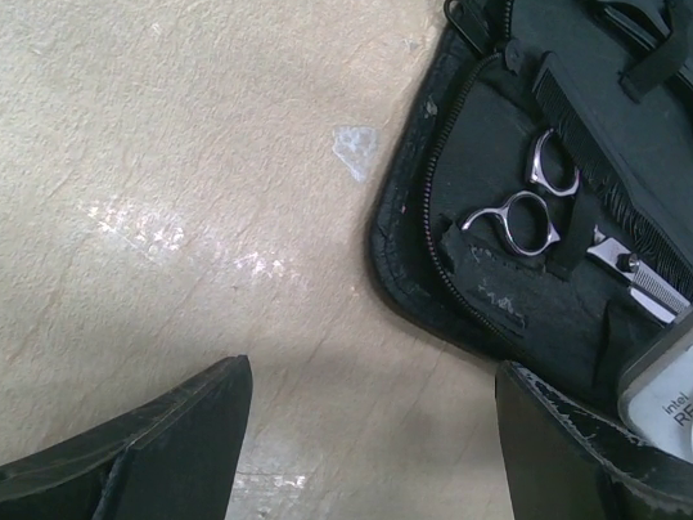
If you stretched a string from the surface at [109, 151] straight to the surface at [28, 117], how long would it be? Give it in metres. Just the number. 0.017
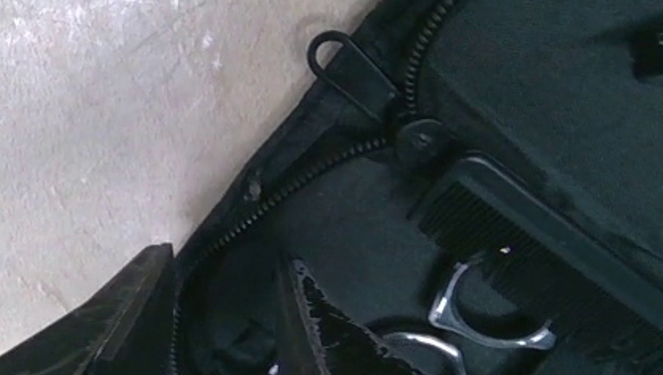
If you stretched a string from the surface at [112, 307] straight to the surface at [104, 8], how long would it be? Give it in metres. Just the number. 0.069
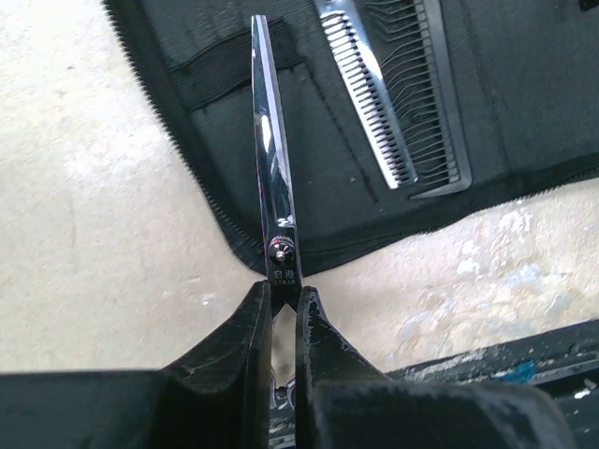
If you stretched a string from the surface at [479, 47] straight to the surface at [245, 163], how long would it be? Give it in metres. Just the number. 0.089
